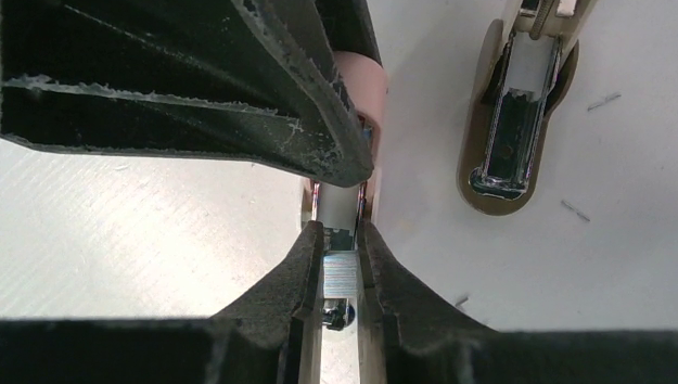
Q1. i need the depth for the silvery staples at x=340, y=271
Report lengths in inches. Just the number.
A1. 6.2

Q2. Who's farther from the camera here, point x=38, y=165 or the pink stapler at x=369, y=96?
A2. point x=38, y=165

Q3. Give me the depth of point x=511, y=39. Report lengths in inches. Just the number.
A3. 5.8

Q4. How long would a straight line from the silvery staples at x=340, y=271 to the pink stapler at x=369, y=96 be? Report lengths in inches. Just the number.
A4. 2.8

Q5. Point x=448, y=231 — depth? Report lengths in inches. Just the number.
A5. 6.9

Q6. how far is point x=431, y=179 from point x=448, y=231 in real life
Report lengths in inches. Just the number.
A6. 0.8

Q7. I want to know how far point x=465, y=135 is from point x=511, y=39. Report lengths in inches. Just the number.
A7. 1.4

